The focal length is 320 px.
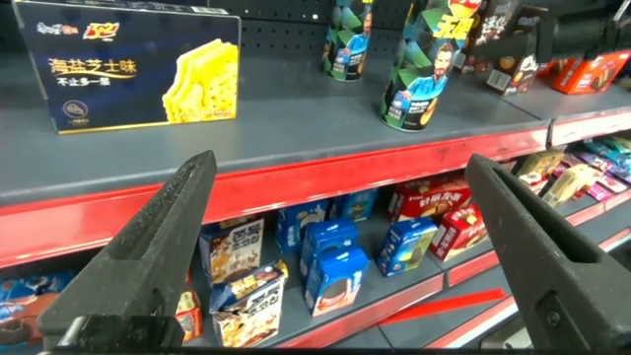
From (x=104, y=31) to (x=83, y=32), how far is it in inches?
0.53

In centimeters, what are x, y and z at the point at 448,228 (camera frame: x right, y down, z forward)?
(32.8, 11.2, 77.5)

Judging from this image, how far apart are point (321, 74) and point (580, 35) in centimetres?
34.3

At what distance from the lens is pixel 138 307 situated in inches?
2.80

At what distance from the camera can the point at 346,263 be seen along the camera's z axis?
577 millimetres

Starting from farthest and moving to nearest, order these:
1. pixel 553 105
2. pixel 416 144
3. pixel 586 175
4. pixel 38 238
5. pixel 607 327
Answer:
1. pixel 586 175
2. pixel 553 105
3. pixel 416 144
4. pixel 38 238
5. pixel 607 327

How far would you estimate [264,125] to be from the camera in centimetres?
32.7

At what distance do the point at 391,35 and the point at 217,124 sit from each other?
45.1 centimetres

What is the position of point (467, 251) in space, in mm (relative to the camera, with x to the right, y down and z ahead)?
(398, 179, 816)

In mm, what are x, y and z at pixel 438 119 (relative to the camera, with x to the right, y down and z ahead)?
(166, -83, 423)

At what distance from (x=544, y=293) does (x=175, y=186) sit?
0.11 meters

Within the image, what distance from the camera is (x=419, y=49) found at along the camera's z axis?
1.124ft

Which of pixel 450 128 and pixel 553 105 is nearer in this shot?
pixel 450 128

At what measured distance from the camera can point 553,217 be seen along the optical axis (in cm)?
9.1

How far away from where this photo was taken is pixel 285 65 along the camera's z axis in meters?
0.51

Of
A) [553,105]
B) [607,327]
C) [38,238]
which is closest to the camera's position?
[607,327]

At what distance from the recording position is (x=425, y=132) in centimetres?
37.6

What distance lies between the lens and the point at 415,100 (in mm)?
365

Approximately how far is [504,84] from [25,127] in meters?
0.70

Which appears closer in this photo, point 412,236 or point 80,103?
point 80,103

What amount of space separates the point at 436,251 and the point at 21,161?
793 millimetres

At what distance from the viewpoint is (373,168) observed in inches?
13.16
